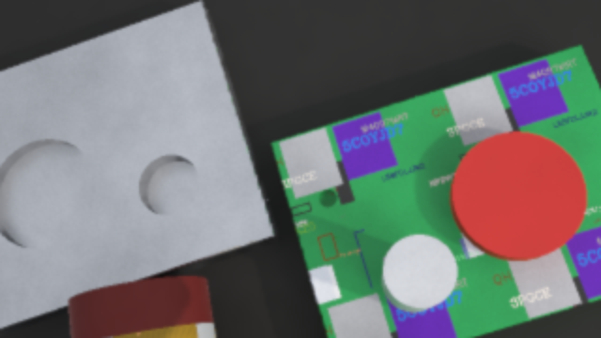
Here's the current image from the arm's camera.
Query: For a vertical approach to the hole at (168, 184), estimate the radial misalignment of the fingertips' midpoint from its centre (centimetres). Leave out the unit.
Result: 8.2
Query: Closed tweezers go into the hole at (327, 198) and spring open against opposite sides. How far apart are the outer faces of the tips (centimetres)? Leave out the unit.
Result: 0.6
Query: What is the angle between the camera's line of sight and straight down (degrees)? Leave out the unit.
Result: 18
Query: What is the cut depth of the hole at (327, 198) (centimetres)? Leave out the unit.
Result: 0.3
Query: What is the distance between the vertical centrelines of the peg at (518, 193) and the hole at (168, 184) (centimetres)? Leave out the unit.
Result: 12.1
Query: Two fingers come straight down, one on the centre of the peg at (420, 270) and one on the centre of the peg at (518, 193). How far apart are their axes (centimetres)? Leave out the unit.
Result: 4.4
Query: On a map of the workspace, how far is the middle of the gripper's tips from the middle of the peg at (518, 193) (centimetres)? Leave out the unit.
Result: 8.6
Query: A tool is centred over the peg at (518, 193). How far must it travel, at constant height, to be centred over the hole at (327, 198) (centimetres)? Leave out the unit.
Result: 6.3
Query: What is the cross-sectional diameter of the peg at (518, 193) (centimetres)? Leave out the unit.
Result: 4.2
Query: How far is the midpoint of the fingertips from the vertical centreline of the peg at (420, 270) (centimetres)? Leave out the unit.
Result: 4.2
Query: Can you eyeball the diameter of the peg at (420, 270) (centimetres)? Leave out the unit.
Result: 2.0
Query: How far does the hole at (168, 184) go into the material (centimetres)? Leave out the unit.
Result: 0.8
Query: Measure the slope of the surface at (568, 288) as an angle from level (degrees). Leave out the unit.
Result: 0
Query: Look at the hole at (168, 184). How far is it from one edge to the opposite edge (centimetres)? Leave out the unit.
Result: 2.3
